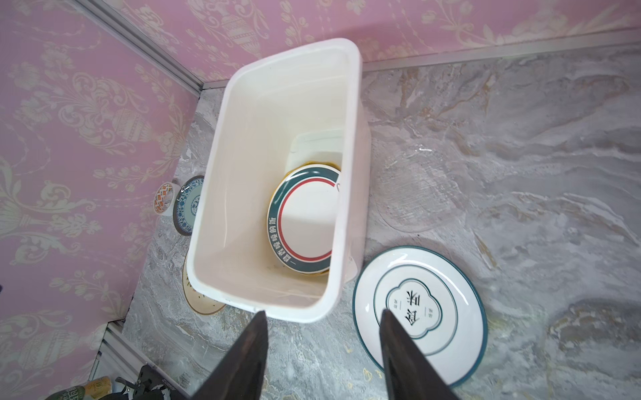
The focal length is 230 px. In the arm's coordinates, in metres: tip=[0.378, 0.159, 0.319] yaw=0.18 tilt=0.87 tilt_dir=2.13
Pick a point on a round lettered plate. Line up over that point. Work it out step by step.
Round lettered plate: at (410, 281)
Spot straight below the gripper: (397, 287)
Offset right in the image ≈ 0.021 m
Offset up in the image ≈ 0.009 m
Image right, in the arm's axes = (cos(yaw), sin(yaw)) = (cos(0.18), sin(0.18)) = (0.984, 0.179)
Image up, in the arm's axes = (-sin(yaw), cos(yaw)) = (-0.179, 0.984)
Move = offset right × image right + offset up × image up = 0.021 × (0.984, 0.179) + 0.009 × (-0.179, 0.984) = (0.019, 0.013) m
New position = tip + move = (0.378, 0.159) + (0.019, 0.013) = (0.397, 0.172) m
Length of the move = √(0.019² + 0.013²) = 0.023 m
Lined up before the move (within 0.02 m)? 0.023 ≥ 0.02, so no
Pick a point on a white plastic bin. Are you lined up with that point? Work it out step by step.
White plastic bin: at (292, 120)
Spot straight below the gripper: (397, 287)
Offset right in the image ≈ -0.166 m
Offset up in the image ≈ 0.304 m
Image right, in the arm's axes = (cos(yaw), sin(yaw)) = (cos(0.18), sin(0.18)) = (0.984, 0.179)
Image up, in the arm's axes = (-sin(yaw), cos(yaw)) = (-0.179, 0.984)
Move = offset right × image right + offset up × image up = -0.166 × (0.984, 0.179) + 0.304 × (-0.179, 0.984) = (-0.218, 0.269) m
New position = tip + move = (0.378, 0.159) + (-0.218, 0.269) = (0.160, 0.428) m
Length of the move = √((-0.218)² + 0.269²) = 0.346 m
Lined up (within 0.02 m)? 0.346 ≥ 0.02, so no
